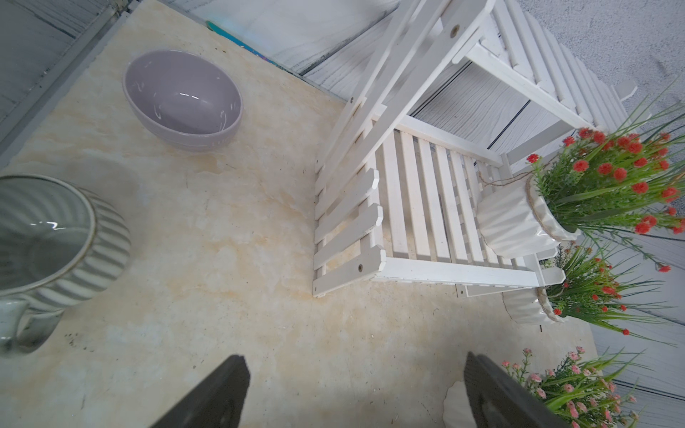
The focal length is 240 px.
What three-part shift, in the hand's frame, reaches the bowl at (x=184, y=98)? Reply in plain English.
217 mm left, 85 mm up and 287 mm forward to get there.
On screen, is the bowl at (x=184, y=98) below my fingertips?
No.
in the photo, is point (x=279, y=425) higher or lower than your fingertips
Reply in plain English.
In the photo, point (x=279, y=425) appears lower than the fingertips.
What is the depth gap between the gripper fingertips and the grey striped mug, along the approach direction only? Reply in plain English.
134 mm from the fingertips.
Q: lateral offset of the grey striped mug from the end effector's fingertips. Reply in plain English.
271 mm left, more or less.
